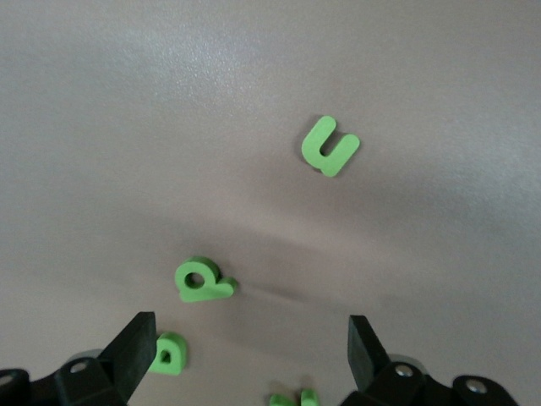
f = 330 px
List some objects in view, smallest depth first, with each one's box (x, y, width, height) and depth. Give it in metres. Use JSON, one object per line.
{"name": "green foam letter", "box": [302, 116, 59, 61], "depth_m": 0.163}
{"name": "green foam letter", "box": [175, 256, 63, 46], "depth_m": 0.185}
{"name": "green foam letter", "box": [149, 332, 38, 44], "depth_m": 0.206}

